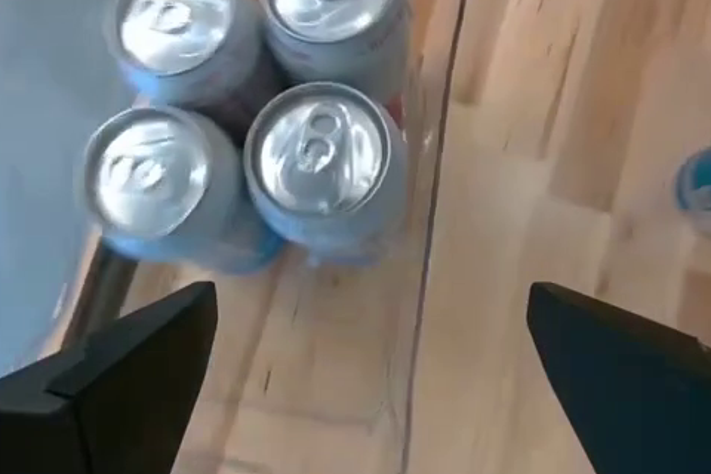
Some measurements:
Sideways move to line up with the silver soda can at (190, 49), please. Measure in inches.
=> left: 2.7
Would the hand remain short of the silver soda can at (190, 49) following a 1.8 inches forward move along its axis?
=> yes
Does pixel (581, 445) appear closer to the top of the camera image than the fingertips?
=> no
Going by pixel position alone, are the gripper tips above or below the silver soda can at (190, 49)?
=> below
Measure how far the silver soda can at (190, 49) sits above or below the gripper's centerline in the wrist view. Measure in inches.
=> up: 2.2
